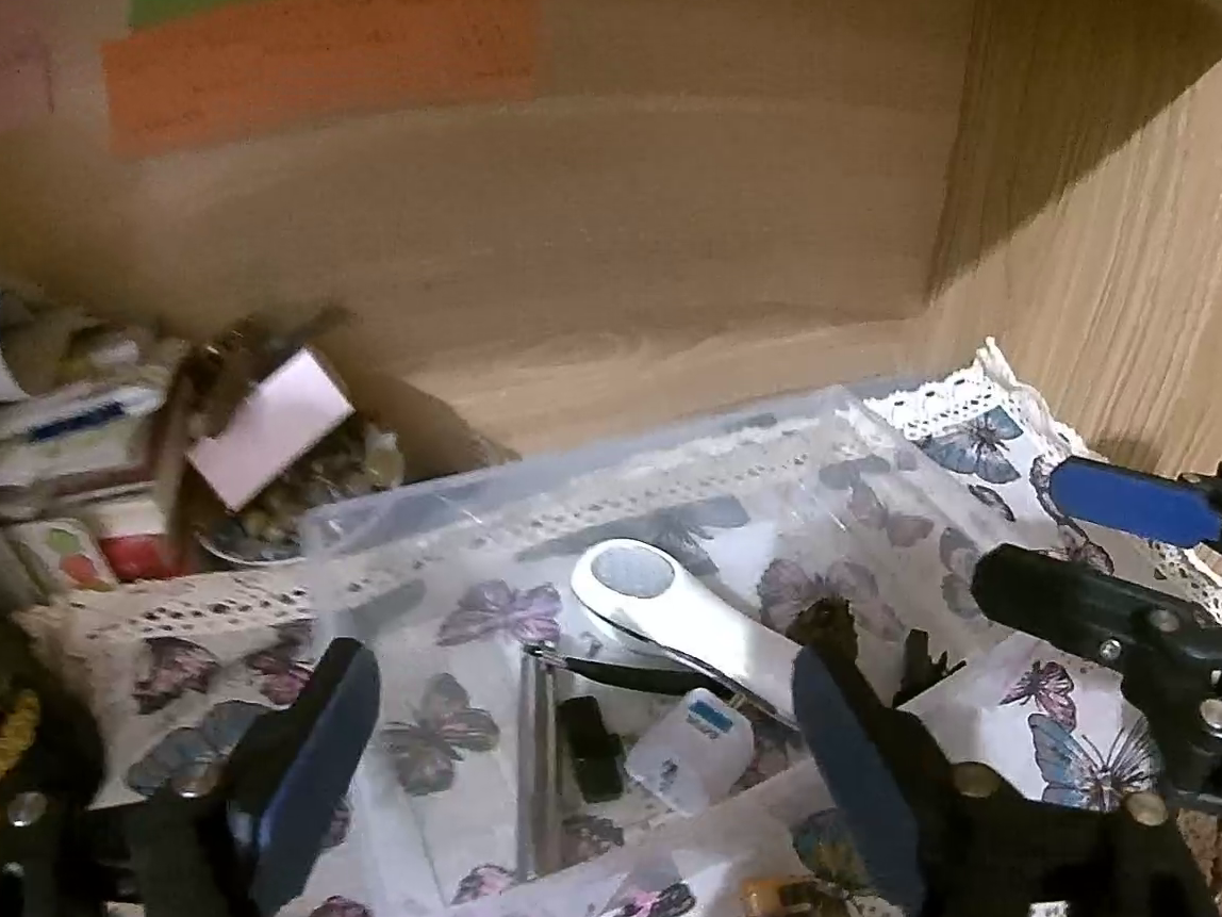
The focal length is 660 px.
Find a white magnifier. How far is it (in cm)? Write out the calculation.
Location: (630, 584)
Opposite edges: (677, 657), (711, 591)
Size in pixels = √((711 - 677)² + (657 - 591)²) = 74 px
Real size ≈ 2.9 cm
Distance = focal length × real size / size in pixels = 660 × 2.9 / 74 = 25.9 cm
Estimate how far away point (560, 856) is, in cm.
19.0
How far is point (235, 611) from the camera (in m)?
0.24
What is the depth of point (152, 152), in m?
0.22
